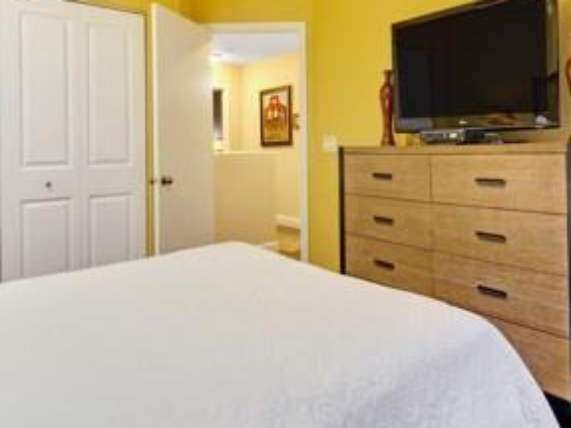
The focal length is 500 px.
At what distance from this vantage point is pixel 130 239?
3.43m

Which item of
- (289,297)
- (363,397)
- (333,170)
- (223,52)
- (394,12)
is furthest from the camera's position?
(223,52)

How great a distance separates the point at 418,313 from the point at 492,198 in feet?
3.35

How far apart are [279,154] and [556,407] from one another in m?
4.85

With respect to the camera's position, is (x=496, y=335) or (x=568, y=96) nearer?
(x=496, y=335)

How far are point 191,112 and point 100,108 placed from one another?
610 millimetres

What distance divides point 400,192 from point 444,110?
0.49m

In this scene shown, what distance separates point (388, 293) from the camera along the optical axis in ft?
5.17

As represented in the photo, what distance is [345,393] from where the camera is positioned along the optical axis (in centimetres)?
102

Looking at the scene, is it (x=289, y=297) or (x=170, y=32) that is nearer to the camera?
(x=289, y=297)

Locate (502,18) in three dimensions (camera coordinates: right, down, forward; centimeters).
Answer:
(104, -93, 217)

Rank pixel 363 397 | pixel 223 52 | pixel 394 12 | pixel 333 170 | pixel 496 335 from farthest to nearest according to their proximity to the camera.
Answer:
pixel 223 52
pixel 333 170
pixel 394 12
pixel 496 335
pixel 363 397

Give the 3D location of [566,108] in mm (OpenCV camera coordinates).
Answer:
(1357, -513, 2223)

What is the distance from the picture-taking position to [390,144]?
2.89m

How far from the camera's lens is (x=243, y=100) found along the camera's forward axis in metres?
7.14

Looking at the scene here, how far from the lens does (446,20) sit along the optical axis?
2.42 meters

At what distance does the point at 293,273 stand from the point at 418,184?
1.01 metres

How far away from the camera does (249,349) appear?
3.97 feet

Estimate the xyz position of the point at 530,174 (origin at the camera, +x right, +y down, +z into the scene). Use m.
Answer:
(1.03, -0.17, 1.98)

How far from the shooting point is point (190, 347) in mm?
1242

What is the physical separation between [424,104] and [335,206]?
1.28 m

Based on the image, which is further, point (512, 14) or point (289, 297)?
point (512, 14)

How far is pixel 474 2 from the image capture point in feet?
7.61
